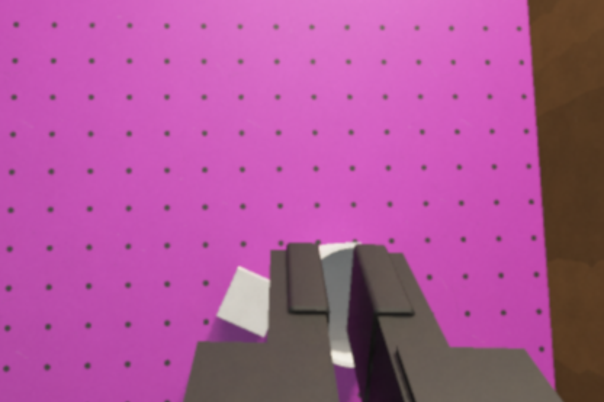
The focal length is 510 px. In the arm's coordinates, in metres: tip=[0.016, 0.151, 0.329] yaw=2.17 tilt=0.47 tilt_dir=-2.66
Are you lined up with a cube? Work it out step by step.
Cube: at (247, 302)
Spot straight below the gripper: (266, 260)
Gap right in the picture ≈ -0.016 m
Gap up in the picture ≈ -0.033 m
Picture right, in the arm's axes = (cos(yaw), sin(yaw)) = (cos(2.17), sin(2.17)) = (-0.564, 0.826)
Picture up, in the arm's axes = (-sin(yaw), cos(yaw)) = (-0.826, -0.564)
Move = gap right × picture right + gap up × picture up = -0.016 × (-0.564, 0.826) + (-0.033) × (-0.826, -0.564) = (0.036, 0.005) m
New position = tip + move = (0.016, 0.151) + (0.036, 0.005) = (0.052, 0.156) m
Distance to move = √(0.036² + 0.005²) = 0.036 m
Lined up (within 0.02 m)? 0.036 ≥ 0.02, so no
